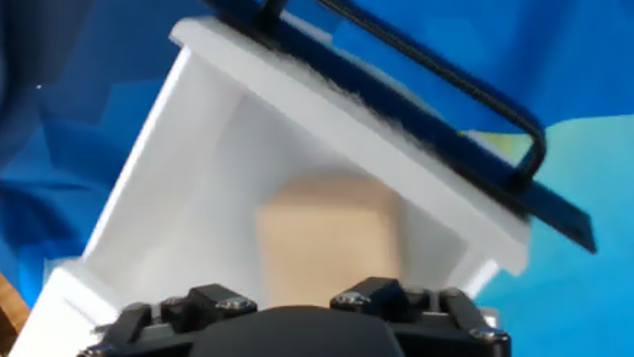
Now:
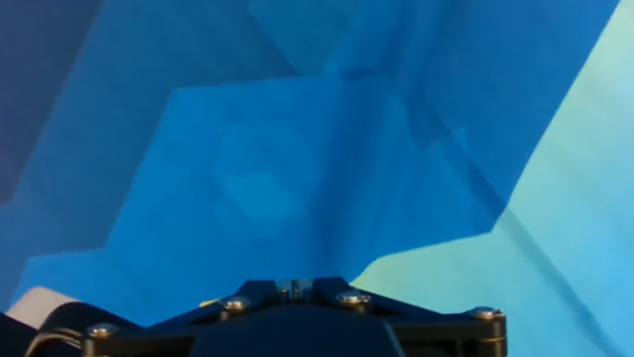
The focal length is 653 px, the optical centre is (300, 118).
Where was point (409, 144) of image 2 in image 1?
[613, 9]
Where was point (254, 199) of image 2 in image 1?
[449, 47]
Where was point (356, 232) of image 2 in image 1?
[541, 92]
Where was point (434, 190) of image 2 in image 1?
[631, 60]
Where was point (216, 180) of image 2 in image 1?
[417, 25]
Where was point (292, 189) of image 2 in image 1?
[486, 41]
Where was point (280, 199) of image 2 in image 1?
[473, 50]
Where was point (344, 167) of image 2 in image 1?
[541, 26]
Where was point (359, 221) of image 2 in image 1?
[546, 81]
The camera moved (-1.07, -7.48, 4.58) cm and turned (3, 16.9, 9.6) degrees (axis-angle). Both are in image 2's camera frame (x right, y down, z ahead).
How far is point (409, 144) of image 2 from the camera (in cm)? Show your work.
Same point in image 1: (613, 9)
Lens distortion: small
Corrected for the turn = (613, 9) rotated by (-3, -16.9, -9.6) degrees = (382, 21)
Shift in y = 21 - 144 = -123 px
Pixels from centre = 21 - 118 = -97 px
Depth = (focal length * move down - pixels from centre * move ahead) / shift = (653 * (-7.48) - (-97) * 4.58) / (-123) = (-4884.44 - (-444.26)) / (-123) = -4440.18 / (-123) = 36.1 cm
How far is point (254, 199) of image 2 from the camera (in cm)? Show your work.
Same point in image 1: (449, 47)
Lens distortion: small
Corrected for the turn = (449, 47) rotated by (-3, -16.9, -9.6) degrees = (244, 75)
Shift in y = 75 - 199 = -124 px
Pixels from centre = 75 - 118 = -43 px
Depth = (focal length * move down - pixels from centre * move ahead) / shift = (653 * (-7.48) - (-43) * 4.58) / (-124) = (-4884.44 - (-196.94)) / (-124) = -4687.5 / (-124) = 37.8 cm
